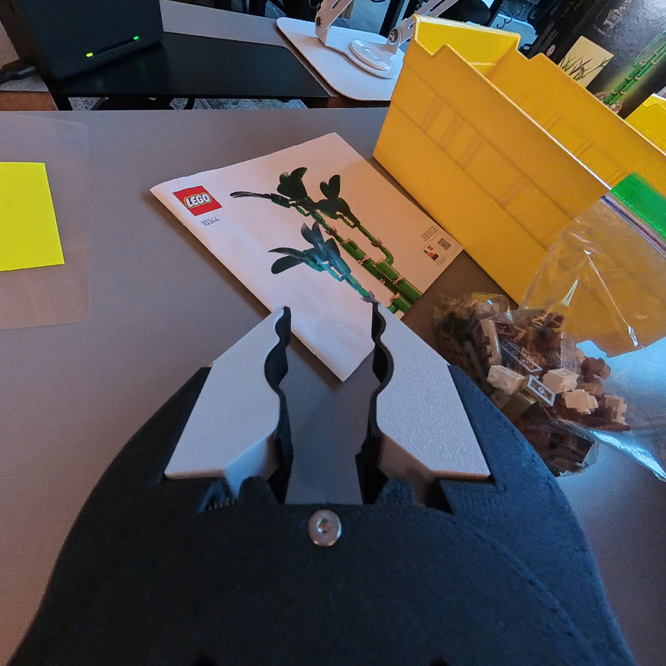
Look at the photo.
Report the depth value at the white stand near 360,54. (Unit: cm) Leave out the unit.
37.2

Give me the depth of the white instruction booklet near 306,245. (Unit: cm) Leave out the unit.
20.8

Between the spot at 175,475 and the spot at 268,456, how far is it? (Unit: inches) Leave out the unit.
0.8

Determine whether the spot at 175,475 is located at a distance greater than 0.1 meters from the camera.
No

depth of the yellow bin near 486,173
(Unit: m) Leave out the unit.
0.223

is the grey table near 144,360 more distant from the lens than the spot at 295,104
No

